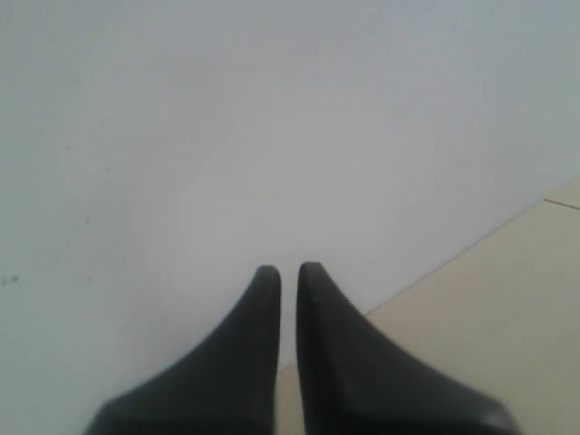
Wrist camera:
[request] Please report the distance between the lens and pixel (334, 170). (in cm) A rough figure will do.
[reply] Around 63 cm.
[request] Please report the distance between the lens and pixel (571, 314). (in cm) A rough figure will do.
[reply] Around 64 cm.
[request] Please report the distance between the lens and pixel (338, 381). (in cm) A rough figure will do.
[reply] Around 6 cm.
[request] Please report the distance between the lens and pixel (559, 186). (in cm) A rough figure will do.
[reply] Around 91 cm.
